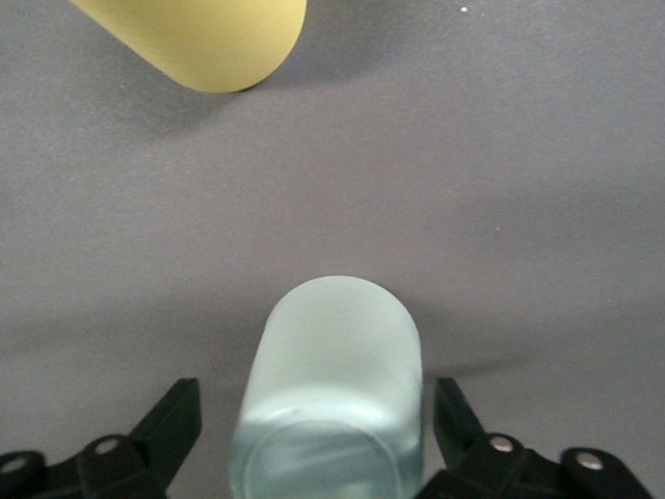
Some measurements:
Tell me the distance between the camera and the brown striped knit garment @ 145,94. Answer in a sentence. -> I can't find the brown striped knit garment in this picture.
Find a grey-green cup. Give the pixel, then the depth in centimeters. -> 333,395, 11.1 cm
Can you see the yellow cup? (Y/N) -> Y
